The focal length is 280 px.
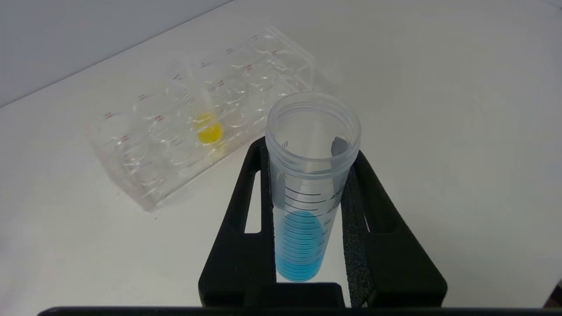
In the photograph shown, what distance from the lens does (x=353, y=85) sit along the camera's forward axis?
1.322 feet

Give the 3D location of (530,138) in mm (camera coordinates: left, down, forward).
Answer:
(-326, -23, 363)

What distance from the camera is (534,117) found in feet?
1.248

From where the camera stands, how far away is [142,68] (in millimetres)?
414

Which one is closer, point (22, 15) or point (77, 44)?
point (22, 15)

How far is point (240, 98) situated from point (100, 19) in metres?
0.223

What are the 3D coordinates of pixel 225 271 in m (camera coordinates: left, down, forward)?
(0.013, 0.028, 0.068)

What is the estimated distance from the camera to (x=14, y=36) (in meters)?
0.338

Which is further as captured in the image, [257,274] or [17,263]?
[17,263]

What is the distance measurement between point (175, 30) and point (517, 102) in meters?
0.523

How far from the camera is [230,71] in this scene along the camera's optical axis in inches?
16.20

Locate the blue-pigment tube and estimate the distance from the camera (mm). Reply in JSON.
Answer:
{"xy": [308, 193], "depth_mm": 107}

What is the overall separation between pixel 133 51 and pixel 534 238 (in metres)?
0.568

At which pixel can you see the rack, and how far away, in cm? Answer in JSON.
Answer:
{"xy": [197, 127], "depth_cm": 35.5}

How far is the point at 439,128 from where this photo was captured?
0.369 m

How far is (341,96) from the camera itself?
39.3 cm

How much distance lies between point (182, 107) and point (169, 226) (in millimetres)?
160

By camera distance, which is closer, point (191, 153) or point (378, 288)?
point (378, 288)

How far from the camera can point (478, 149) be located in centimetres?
35.2
